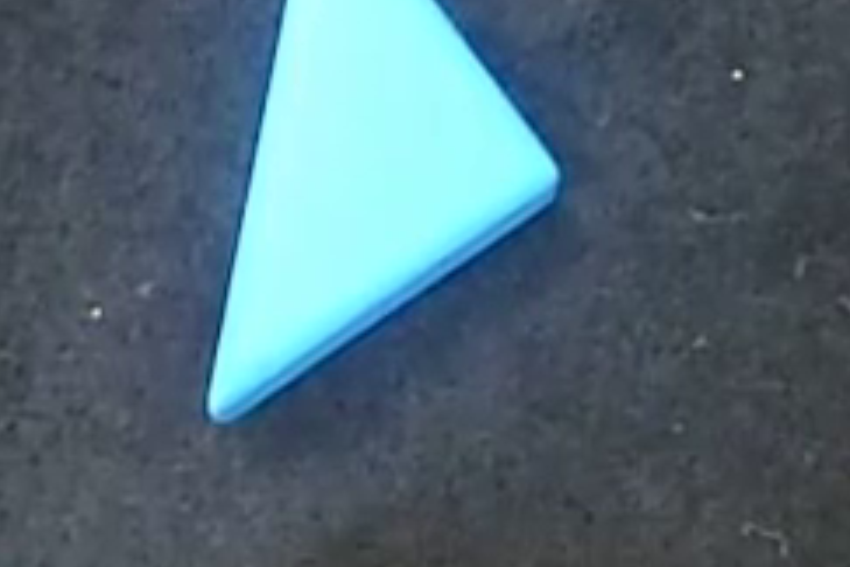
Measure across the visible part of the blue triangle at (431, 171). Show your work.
Real size ≈ 2.4 cm
Edges: (258, 137), (553, 195)
Size in the image = √((553 − 258)² + (195 − 137)²) = 301 px
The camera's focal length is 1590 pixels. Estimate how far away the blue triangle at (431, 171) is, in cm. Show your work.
Distance = focal length × real size ÷ size in the image = 1590 × 2.4 ÷ 301 = 12.7 cm
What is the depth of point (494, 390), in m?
0.13
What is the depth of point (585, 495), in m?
0.13
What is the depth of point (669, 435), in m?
0.13
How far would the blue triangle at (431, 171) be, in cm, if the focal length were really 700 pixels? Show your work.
Distance = focal length × real size ÷ size in the image = 700 × 2.4 ÷ 301 = 5.6 cm
